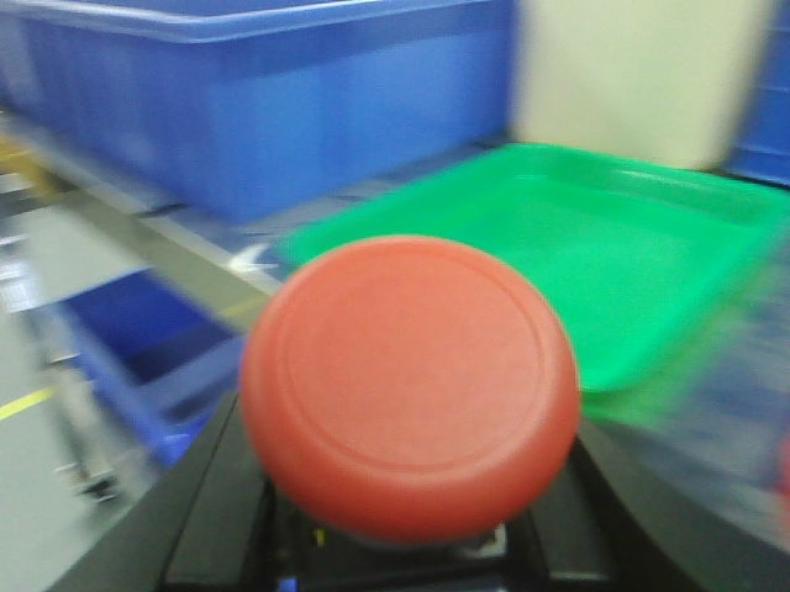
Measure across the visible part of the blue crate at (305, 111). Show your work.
Physical size ≈ 59.2 cm
Endpoints: (26, 111), (506, 111)
Size in the image = 506 - 26 = 480 px
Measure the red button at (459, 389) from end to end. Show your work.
Physical size ≈ 4.2 cm
Endpoints: (242, 389), (577, 389)
Size in the image = 577 - 242 = 335 px
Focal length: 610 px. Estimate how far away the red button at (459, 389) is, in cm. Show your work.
Depth = focal length × physical size / size in the image = 610 × 4.2 / 335 = 7.6 cm
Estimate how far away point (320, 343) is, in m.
0.076
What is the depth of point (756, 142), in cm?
56.8
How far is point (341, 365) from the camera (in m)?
0.074
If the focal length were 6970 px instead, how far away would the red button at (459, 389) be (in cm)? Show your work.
Depth = focal length × physical size / size in the image = 6970 × 4.2 / 335 = 87.4 cm
